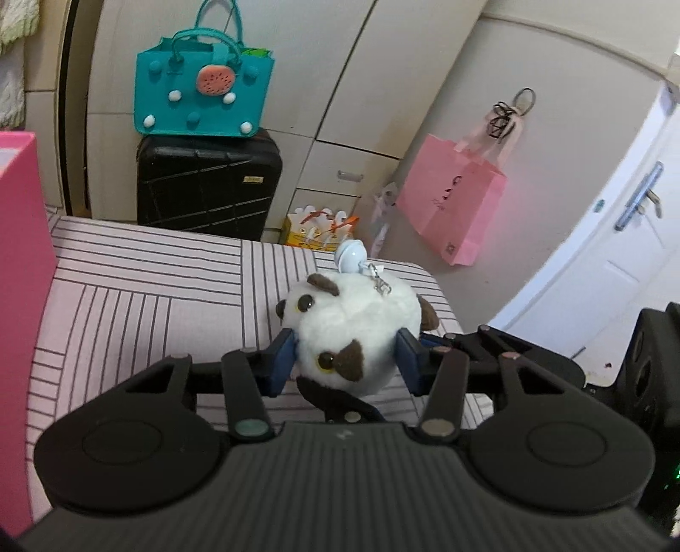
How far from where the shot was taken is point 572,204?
1.780 ft

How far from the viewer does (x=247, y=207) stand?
2.507 ft

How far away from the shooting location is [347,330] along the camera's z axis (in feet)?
0.476

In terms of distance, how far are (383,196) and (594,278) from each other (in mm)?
756

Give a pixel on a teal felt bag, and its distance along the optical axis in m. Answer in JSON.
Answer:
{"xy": [204, 94], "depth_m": 0.541}

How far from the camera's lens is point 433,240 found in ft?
2.720

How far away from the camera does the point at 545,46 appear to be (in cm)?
57.1

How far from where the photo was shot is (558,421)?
0.051 meters

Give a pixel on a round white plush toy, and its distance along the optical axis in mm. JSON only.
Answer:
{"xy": [353, 331], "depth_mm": 145}

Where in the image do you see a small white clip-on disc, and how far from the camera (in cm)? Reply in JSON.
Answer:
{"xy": [351, 257], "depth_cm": 18.6}

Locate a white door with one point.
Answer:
(616,238)

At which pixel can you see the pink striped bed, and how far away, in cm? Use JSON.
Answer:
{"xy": [140, 289], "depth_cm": 20.0}

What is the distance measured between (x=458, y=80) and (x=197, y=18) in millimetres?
816

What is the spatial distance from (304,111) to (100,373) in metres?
0.874

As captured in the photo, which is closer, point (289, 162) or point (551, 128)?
point (551, 128)

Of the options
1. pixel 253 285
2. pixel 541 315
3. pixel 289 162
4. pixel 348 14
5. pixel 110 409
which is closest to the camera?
pixel 110 409

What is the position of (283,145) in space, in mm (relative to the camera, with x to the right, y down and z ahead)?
(-180, -355, 918)

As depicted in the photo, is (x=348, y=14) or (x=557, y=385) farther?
(x=348, y=14)

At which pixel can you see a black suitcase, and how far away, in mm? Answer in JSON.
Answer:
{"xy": [208, 187], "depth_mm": 672}

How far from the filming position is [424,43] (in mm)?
782

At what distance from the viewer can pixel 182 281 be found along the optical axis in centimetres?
22.3

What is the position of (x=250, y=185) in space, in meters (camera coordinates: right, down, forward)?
(-0.219, -0.182, 0.721)

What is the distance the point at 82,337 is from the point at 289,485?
0.198m
